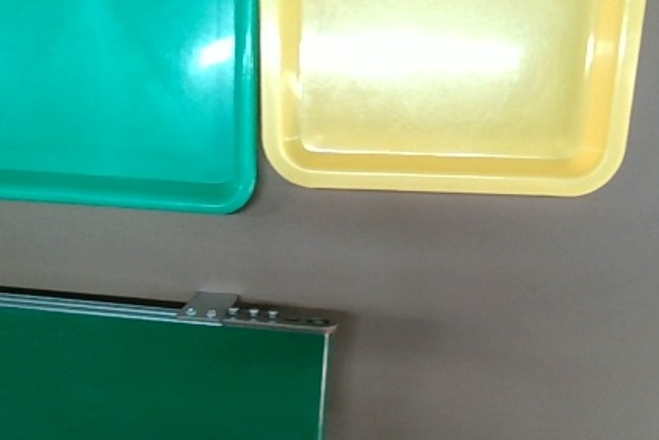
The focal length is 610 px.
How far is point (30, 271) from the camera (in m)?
0.498
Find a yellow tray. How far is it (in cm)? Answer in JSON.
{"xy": [451, 46], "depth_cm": 44.8}
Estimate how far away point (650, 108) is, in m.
0.458
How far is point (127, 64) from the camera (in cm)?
45.4
